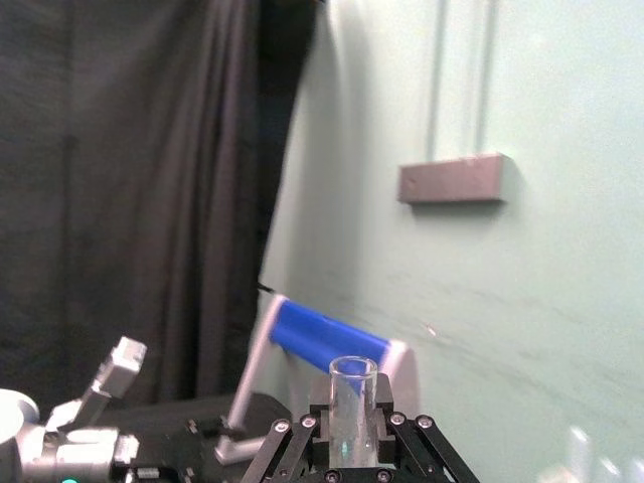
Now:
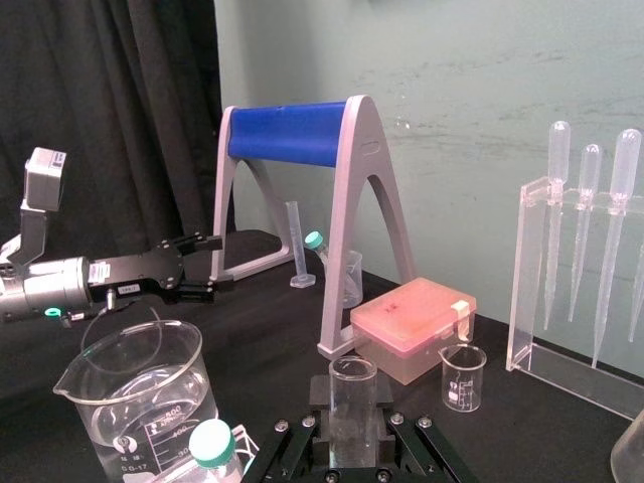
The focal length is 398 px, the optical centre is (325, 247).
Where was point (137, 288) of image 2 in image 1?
[156, 473]
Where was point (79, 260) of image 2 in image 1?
[114, 432]
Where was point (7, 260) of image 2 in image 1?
[56, 429]
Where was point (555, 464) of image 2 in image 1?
out of view
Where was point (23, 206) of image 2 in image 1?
[94, 388]
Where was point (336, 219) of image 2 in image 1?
hidden
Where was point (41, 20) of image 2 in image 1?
[142, 171]
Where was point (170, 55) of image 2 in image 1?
[236, 223]
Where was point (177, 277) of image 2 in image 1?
[197, 470]
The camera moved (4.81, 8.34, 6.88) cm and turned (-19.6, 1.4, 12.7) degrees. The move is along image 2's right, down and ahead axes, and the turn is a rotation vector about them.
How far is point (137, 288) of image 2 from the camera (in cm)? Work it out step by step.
Match in image 1: (156, 473)
Lens distortion: small
With the camera's turn undone = (156, 473) rotated by (19.6, -1.4, -12.7) degrees = (201, 347)
Shift in x = 201 - 137 = 64 px
Pixels from centre = 201 - 325 = -124 px
Depth = (focal length * move right - pixels from centre * move ahead) / shift = (398 * 4.81 - (-124) * 6.88) / 64 = (1914.38 - (-853.12)) / 64 = 2767.5 / 64 = 43.2 cm
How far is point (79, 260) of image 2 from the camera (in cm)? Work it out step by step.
Match in image 1: (114, 432)
Lens distortion: small
With the camera's turn undone = (114, 432) rotated by (19.6, -1.4, -12.7) degrees = (152, 324)
Shift in x = 152 - 79 = 73 px
Pixels from centre = 152 - 325 = -173 px
Depth = (focal length * move right - pixels from centre * move ahead) / shift = (398 * 4.81 - (-173) * 6.88) / 73 = (1914.38 - (-1190.24)) / 73 = 3104.62 / 73 = 42.5 cm
